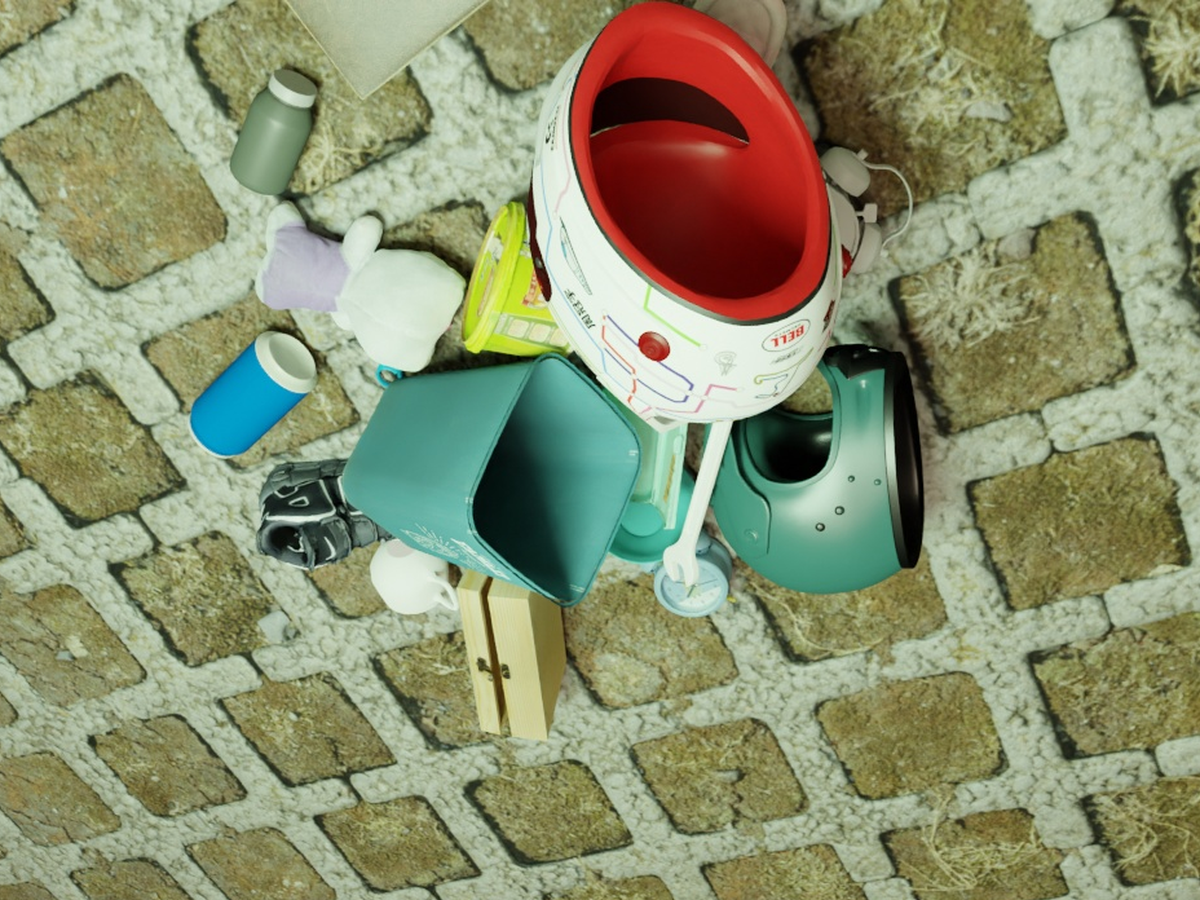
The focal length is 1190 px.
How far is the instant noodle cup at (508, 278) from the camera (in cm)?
111.7
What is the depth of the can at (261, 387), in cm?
127.7
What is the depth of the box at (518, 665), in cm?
134.6
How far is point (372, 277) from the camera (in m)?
1.137
